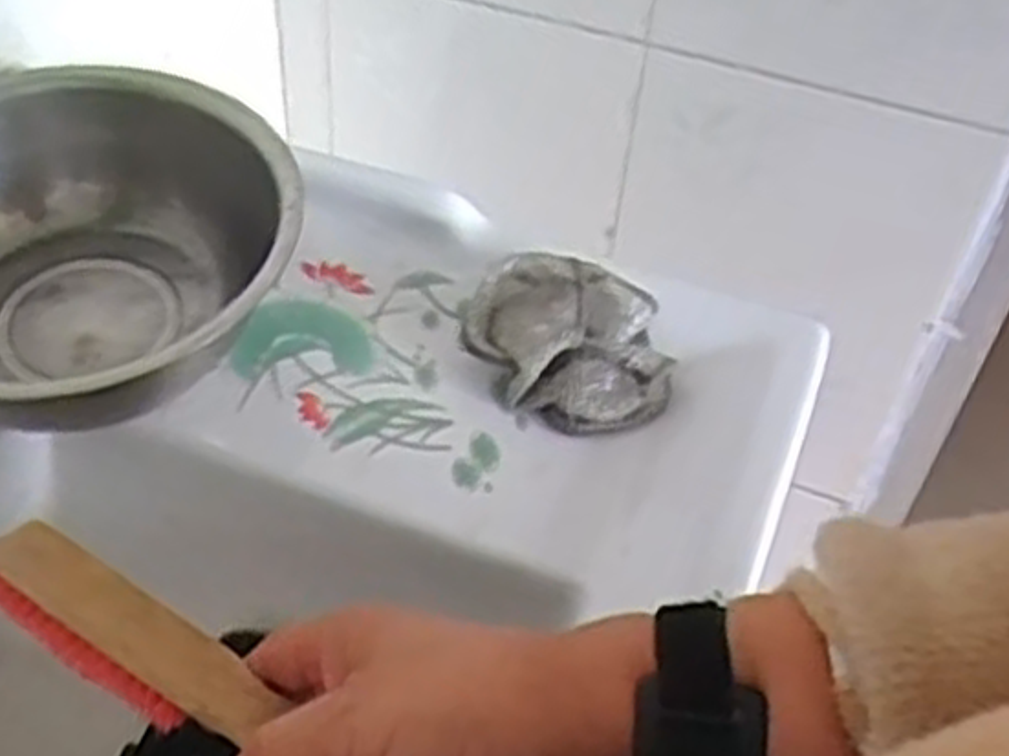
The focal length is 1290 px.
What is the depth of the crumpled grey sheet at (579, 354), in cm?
60.2
